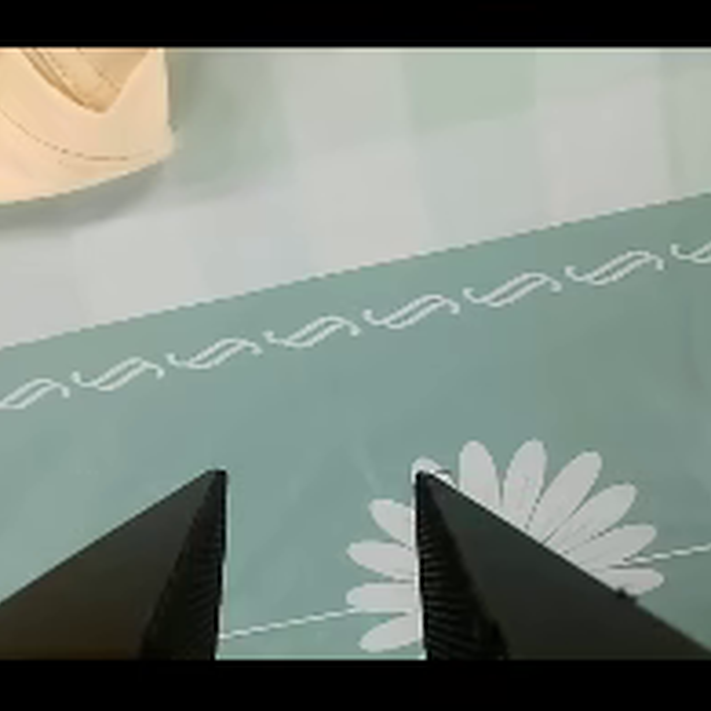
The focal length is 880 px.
How far is the point at 319,114 from where the picture was taken? Answer: 27.6 cm
quick q: the point at 45,176 under 60 cm from the cam? Answer yes or no. Answer: yes
distance the point at 238,545 and the point at 308,246 Answer: 11.5 cm
Straight-line distance, the point at 169,479 to the point at 12,468? Answer: 5.7 cm
Report the depth value at the point at 16,373. Answer: 30.2 cm
Where along the depth axis is the point at 308,246, counting from the camera? Answer: 28.9 cm
how far away is the point at 16,373 from the point at 319,114 Answer: 13.7 cm
